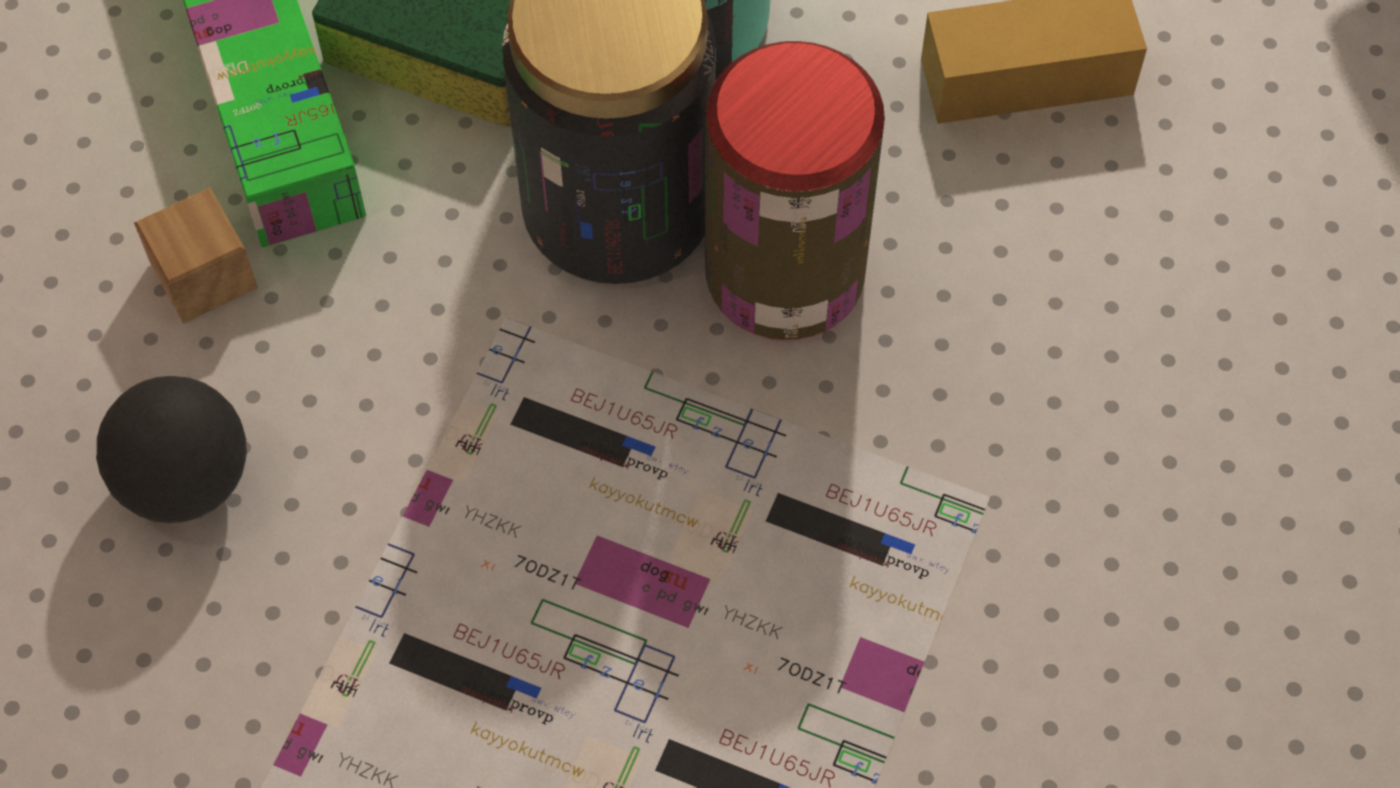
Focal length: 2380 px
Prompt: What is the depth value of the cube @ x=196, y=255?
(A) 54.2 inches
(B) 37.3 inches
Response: (B)

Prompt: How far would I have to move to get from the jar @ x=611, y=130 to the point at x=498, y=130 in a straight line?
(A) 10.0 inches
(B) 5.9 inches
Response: (B)

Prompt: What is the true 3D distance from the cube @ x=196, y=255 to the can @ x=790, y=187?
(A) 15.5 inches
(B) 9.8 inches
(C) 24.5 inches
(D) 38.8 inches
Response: (B)

